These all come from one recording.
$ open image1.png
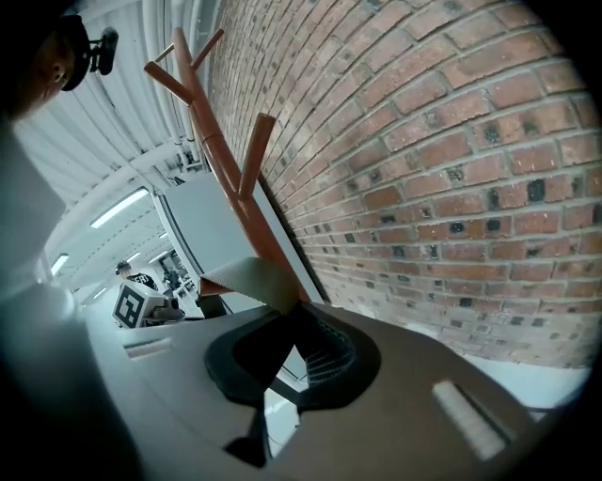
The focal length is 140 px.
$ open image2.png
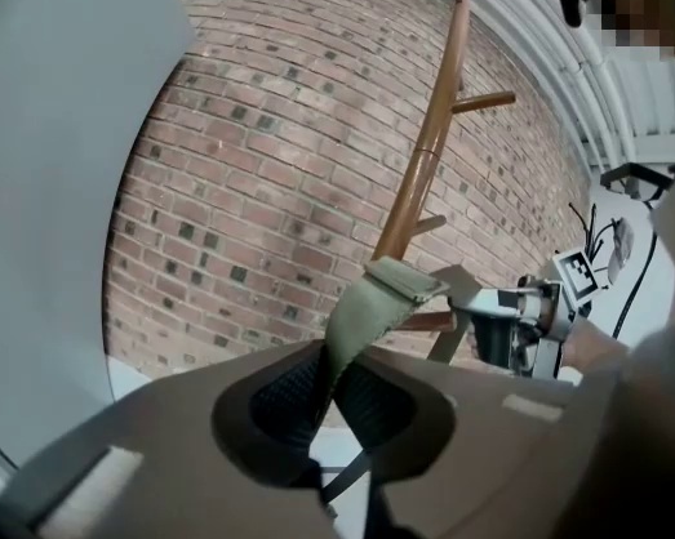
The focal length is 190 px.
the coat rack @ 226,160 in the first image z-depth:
15 centimetres
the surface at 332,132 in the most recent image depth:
45 centimetres
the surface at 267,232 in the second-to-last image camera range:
17 centimetres
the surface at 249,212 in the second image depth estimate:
46 centimetres
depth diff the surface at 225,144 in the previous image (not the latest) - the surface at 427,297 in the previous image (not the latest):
-20 centimetres
